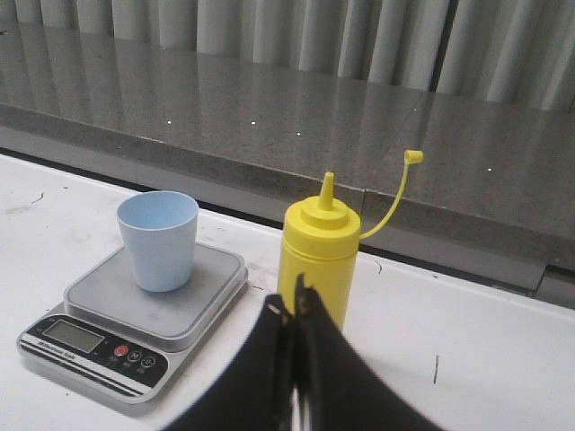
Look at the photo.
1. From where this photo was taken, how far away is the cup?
45.2 cm.
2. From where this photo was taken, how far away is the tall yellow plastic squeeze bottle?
34.8 cm.
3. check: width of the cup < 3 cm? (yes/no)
No.
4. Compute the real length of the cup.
10.0 cm.
